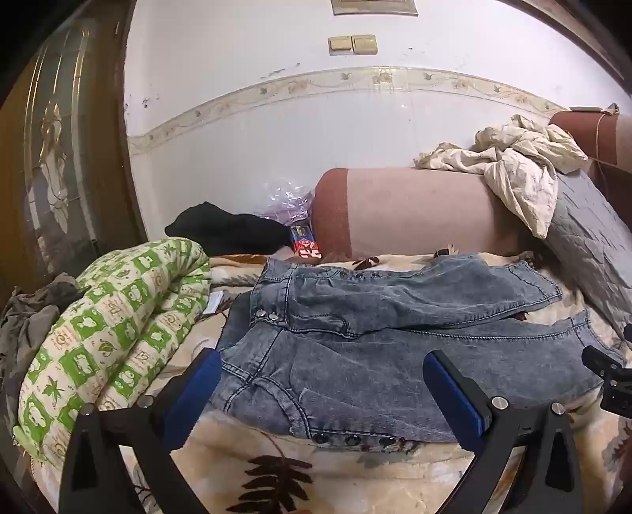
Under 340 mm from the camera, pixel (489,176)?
no
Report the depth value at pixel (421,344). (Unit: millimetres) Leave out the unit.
290
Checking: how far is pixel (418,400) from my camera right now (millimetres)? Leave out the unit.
202
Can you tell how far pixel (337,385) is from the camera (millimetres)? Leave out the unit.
226
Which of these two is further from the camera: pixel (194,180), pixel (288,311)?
pixel (194,180)
